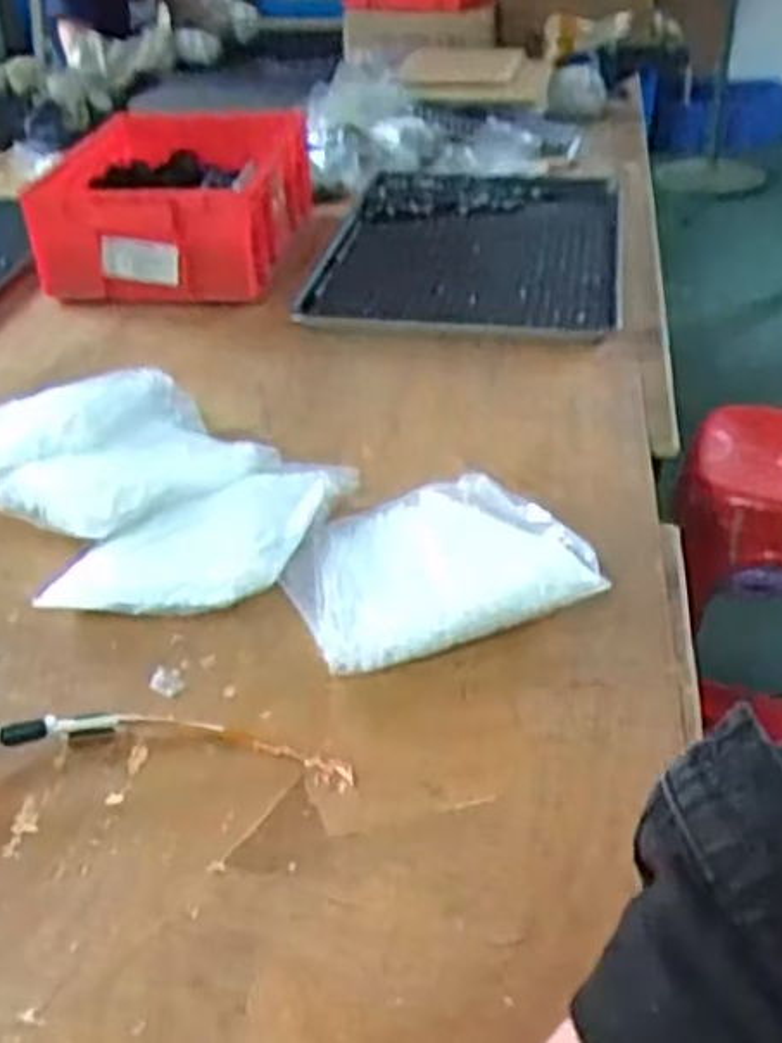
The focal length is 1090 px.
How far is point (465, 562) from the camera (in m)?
0.877
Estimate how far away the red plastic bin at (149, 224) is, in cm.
144.5
